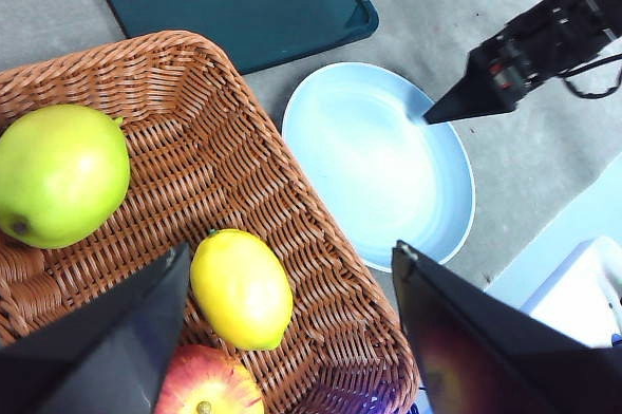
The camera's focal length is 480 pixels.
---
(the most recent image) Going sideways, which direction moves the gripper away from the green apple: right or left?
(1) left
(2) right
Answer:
(2)
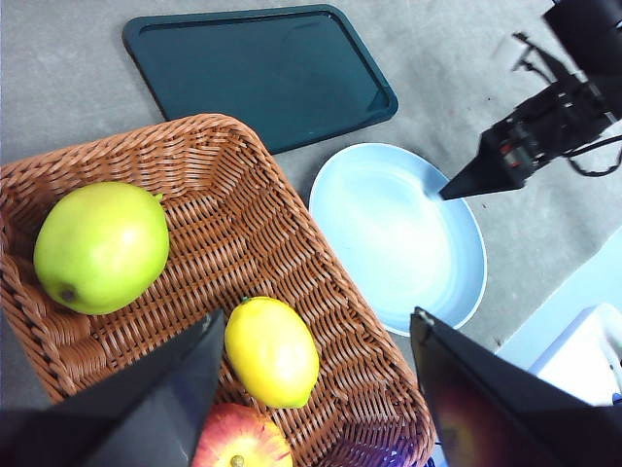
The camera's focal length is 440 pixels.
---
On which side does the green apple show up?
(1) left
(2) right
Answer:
(1)
